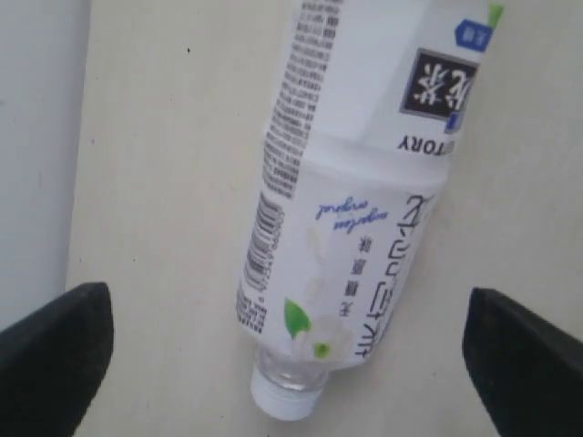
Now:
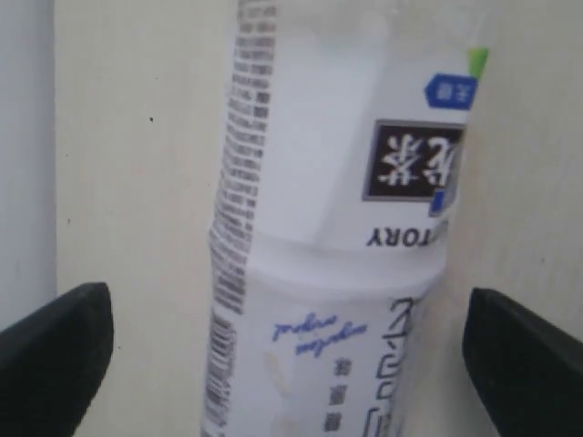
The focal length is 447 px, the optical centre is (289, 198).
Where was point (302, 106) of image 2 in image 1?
[364, 32]
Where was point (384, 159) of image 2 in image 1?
[419, 81]
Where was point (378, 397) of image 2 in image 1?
[387, 273]
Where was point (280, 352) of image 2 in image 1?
[320, 228]
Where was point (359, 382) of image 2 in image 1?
[375, 259]
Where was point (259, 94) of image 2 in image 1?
[329, 18]
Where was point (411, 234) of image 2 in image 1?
[430, 144]
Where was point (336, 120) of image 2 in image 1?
[389, 46]
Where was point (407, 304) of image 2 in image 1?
[419, 201]
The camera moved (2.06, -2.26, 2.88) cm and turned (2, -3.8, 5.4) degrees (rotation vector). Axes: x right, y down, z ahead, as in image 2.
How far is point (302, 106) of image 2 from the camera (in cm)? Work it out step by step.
Match in image 1: (364, 32)
Lens distortion: small
Without the rotation = (364, 32) rotated by (-2, 3.8, -5.4) degrees = (378, 40)
Parallax in x = 378 - 302 = 76 px
Pixels from centre = 378 - 289 = 89 px
Depth = (focal length * move right - pixels from centre * move ahead) / parallax = (447 * 2.06 - 89 * 2.88) / 76 = (920.82 - 256.32) / 76 = 664.5 / 76 = 8.7 cm
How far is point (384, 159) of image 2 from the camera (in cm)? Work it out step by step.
Match in image 1: (419, 81)
Lens distortion: small
Without the rotation = (419, 81) rotated by (-2, 3.8, -5.4) degrees = (439, 82)
Parallax in y = 82 - 159 = -77 px
Pixels from centre = 82 - 198 = -116 px
Depth = (focal length * move down - pixels from centre * move ahead) / parallax = (447 * (-2.26) - (-116) * 2.88) / (-77) = (-1010.22 - (-334.08)) / (-77) = -676.14 / (-77) = 8.8 cm
